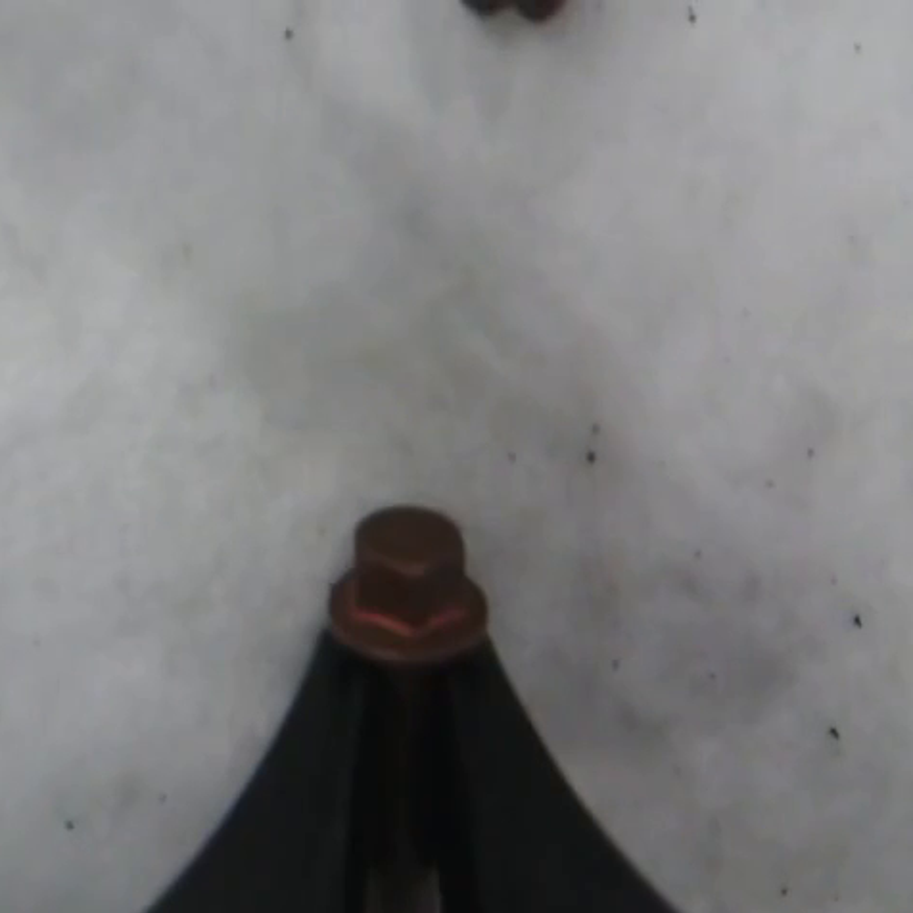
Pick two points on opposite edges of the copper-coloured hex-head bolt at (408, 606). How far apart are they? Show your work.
True span ~ 1.7 cm
Edges: (408, 507), (408, 664)
Span in pixels = 664 - 507 = 157 px
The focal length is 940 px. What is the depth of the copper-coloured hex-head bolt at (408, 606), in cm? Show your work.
Depth = focal length * true span / span in pixels = 940 * 1.7 / 157 = 10.2 cm
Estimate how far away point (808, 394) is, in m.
0.126
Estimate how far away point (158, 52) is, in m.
0.108
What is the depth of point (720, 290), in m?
0.122
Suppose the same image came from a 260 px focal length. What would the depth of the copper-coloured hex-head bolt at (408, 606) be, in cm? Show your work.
Depth = focal length * true span / span in pixels = 260 * 1.7 / 157 = 2.8 cm
